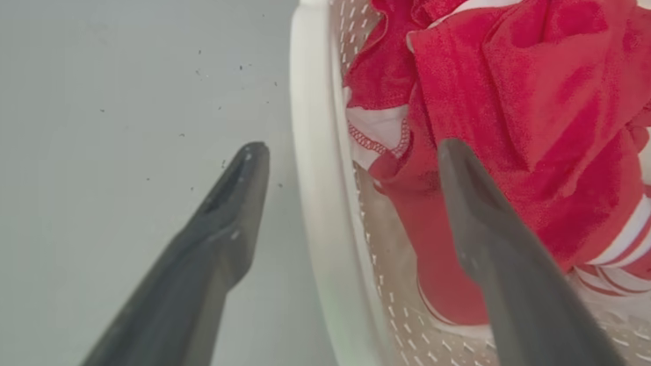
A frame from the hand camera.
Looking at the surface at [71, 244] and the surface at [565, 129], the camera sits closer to the surface at [565, 129].
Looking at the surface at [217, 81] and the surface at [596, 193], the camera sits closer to the surface at [596, 193].
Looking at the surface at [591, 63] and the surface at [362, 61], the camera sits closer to the surface at [591, 63].
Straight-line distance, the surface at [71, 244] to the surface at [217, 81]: 13.5 cm.
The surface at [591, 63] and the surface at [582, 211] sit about 6.7 cm from each other.
